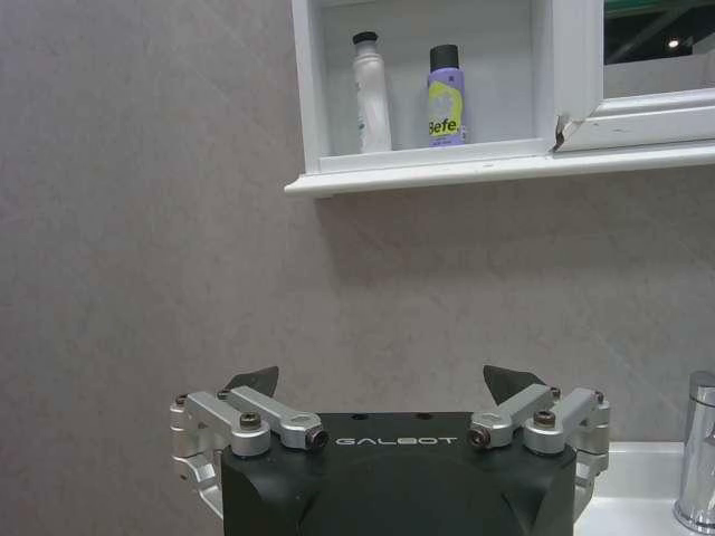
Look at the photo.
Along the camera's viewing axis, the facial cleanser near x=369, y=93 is 21 inches out.
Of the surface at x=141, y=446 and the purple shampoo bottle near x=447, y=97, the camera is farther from the surface at x=141, y=446.
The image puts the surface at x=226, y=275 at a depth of 26 inches.
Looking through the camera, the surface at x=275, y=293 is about 26 inches away.
